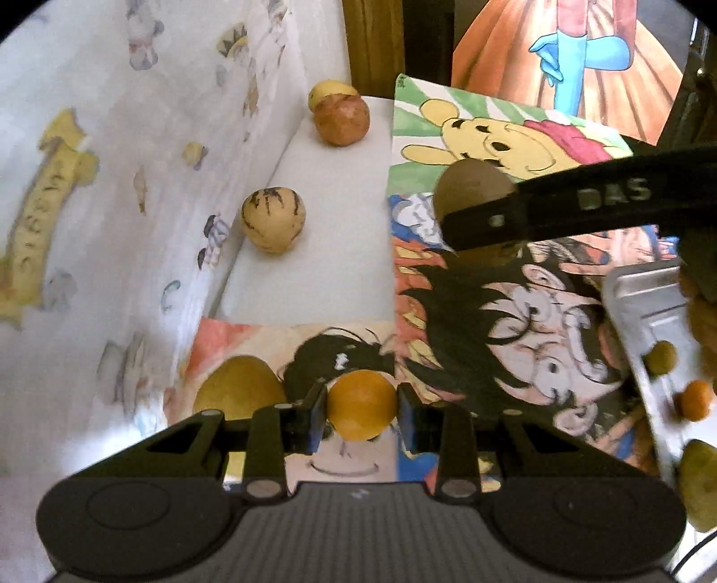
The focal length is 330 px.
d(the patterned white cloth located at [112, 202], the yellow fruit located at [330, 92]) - 337 mm
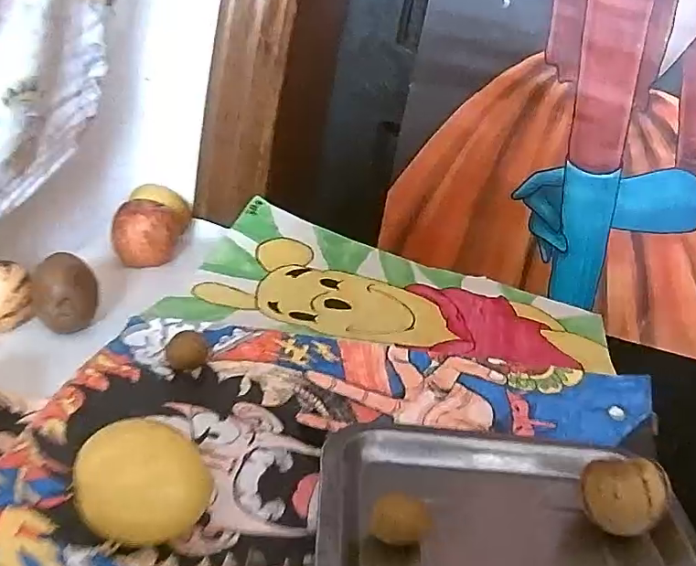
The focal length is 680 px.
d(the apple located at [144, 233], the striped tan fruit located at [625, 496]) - 442 mm
